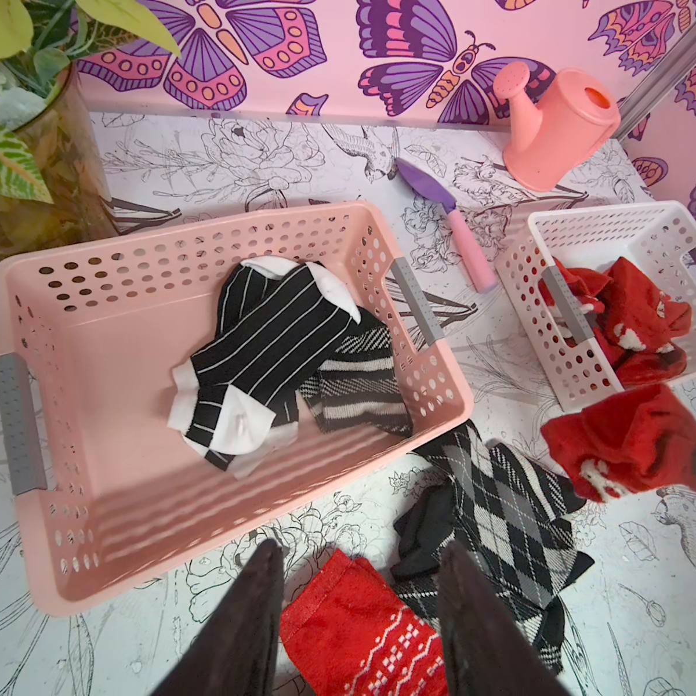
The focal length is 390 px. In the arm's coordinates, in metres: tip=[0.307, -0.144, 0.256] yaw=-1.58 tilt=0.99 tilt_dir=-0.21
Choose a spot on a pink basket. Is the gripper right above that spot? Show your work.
Pink basket: pixel (23, 289)
Where the gripper would land: (271, 562)
Offset right in the image ≈ -0.189 m
Offset up in the image ≈ 0.154 m
Image right, in the arm's axes = (cos(yaw), sin(yaw)) = (cos(-1.58), sin(-1.58)) = (-0.009, -1.000)
Image up, in the arm's axes = (-sin(yaw), cos(yaw)) = (1.000, -0.009)
Move = offset right * image right + offset up * image up = -0.189 * (-0.009, -1.000) + 0.154 * (1.000, -0.009) = (0.156, 0.188) m
Target = tip + move = (0.307, -0.144) + (0.156, 0.188) = (0.463, 0.044) m
Length of the move = sqrt(0.156^2 + 0.188^2) = 0.244 m
Lined up (within 0.02 m)? 0.244 >= 0.02, so no
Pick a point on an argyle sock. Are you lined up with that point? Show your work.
Argyle sock: pixel (507, 512)
Where the gripper would land: (271, 562)
Offset right in the image ≈ 0.198 m
Offset up in the image ≈ 0.036 m
Image right, in the arm's axes = (cos(yaw), sin(yaw)) = (cos(-1.58), sin(-1.58)) = (-0.009, -1.000)
Image up, in the arm's axes = (-sin(yaw), cos(yaw)) = (1.000, -0.009)
Move = offset right * image right + offset up * image up = 0.198 * (-0.009, -1.000) + 0.036 * (1.000, -0.009) = (0.034, -0.198) m
Target = tip + move = (0.307, -0.144) + (0.034, -0.198) = (0.341, -0.342) m
Length of the move = sqrt(0.034^2 + (-0.198)^2) = 0.201 m
Lined up (within 0.02 m)? 0.201 >= 0.02, so no
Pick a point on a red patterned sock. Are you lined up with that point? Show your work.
Red patterned sock: pixel (356, 627)
Where the gripper would land: (271, 562)
Offset right in the image ≈ 0.059 m
Offset up in the image ≈ -0.038 m
Image right, in the arm's axes = (cos(yaw), sin(yaw)) = (cos(-1.58), sin(-1.58)) = (-0.009, -1.000)
Image up, in the arm's axes = (-sin(yaw), cos(yaw)) = (1.000, -0.009)
Move = offset right * image right + offset up * image up = 0.059 * (-0.009, -1.000) + (-0.038) * (1.000, -0.009) = (-0.039, -0.059) m
Target = tip + move = (0.307, -0.144) + (-0.039, -0.059) = (0.268, -0.203) m
Length of the move = sqrt((-0.039)^2 + (-0.059)^2) = 0.071 m
Lined up (within 0.02 m)? 0.071 >= 0.02, so no
